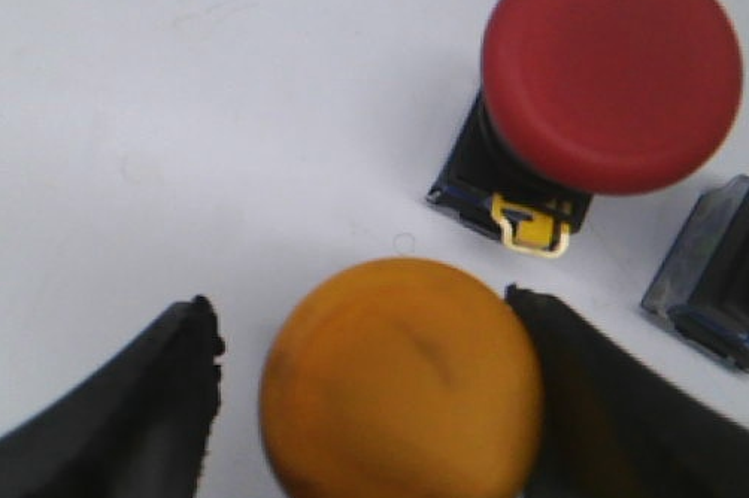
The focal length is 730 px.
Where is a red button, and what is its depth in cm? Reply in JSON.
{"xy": [612, 64], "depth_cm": 10.7}
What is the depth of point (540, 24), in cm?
10.8
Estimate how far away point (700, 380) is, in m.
0.173
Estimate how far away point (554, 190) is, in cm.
14.1
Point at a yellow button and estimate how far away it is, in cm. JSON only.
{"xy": [400, 397], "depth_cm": 9.9}
